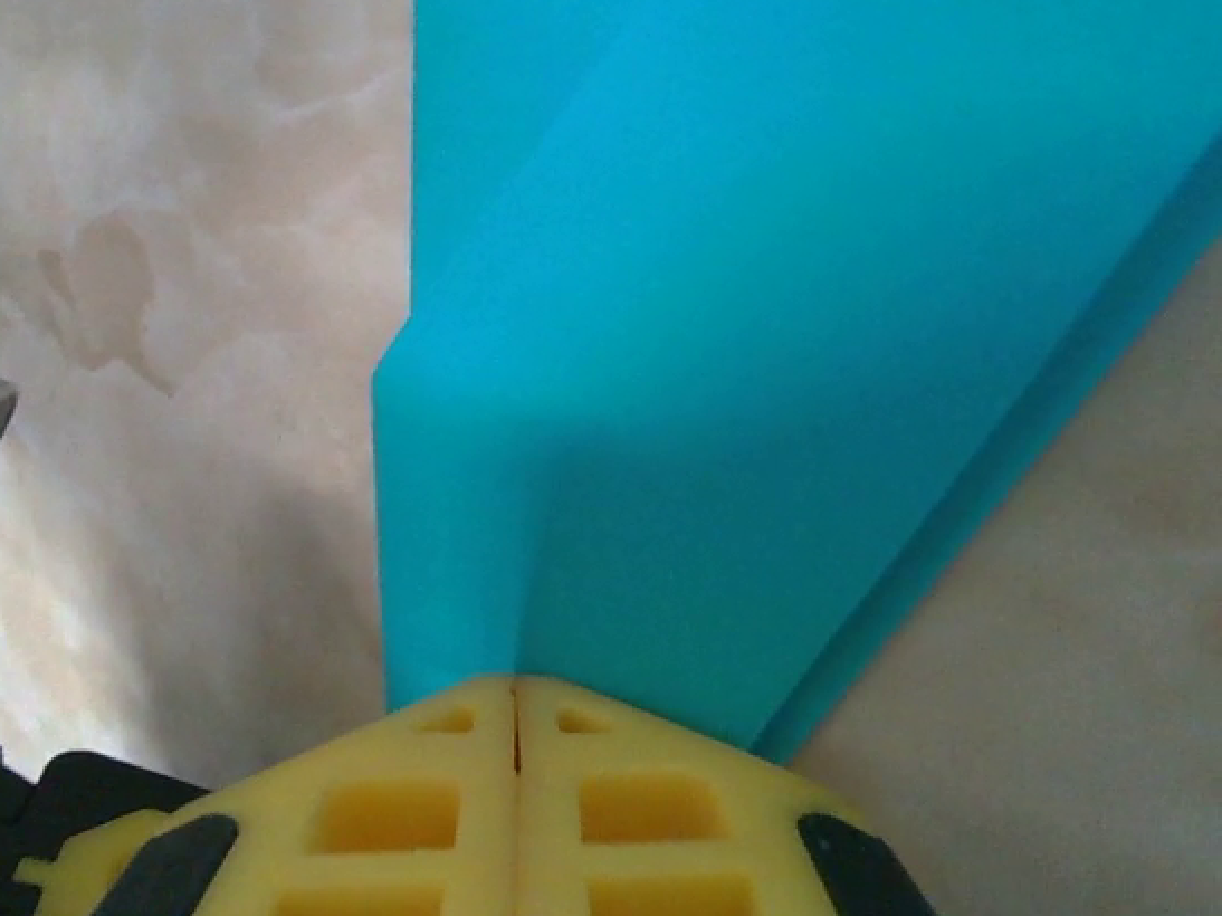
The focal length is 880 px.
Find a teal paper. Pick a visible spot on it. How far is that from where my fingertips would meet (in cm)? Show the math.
Where the fingertips would meet: pixel (513, 723), depth ≈ 9.3 cm
Teal paper: pixel (816, 168), depth ≈ 6.7 cm
Ahead = object depth - fingertip depth = 6.7 - 9.3 = -2.6 cm
Right of the fingertips ≈ 2.3 cm
Down from the fingertips ≈ -5.2 cm
Distance = √(ahead² + right² + down²) = √((-2.6)² + 2.3² + (-5.2)²) = 6.3 cm
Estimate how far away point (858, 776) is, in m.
0.076
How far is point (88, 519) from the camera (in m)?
0.168
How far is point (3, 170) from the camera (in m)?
0.163
